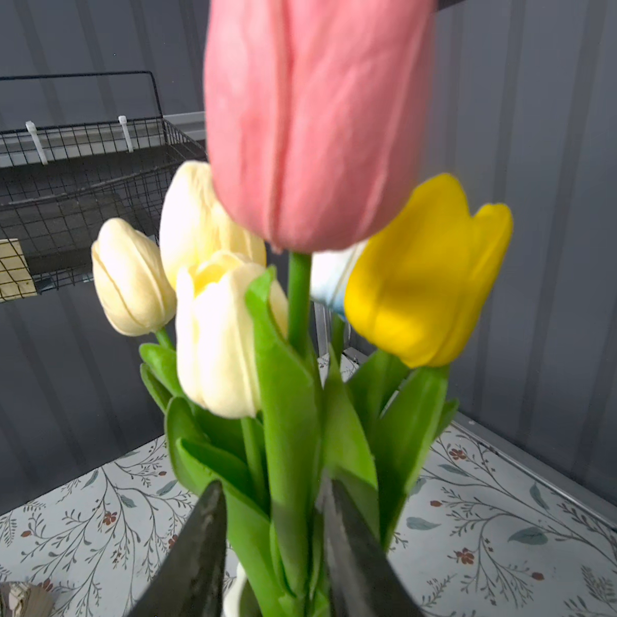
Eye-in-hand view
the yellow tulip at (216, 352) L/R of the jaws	left
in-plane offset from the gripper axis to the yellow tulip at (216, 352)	17 mm to the left, then 38 mm up
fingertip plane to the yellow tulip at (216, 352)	11 mm
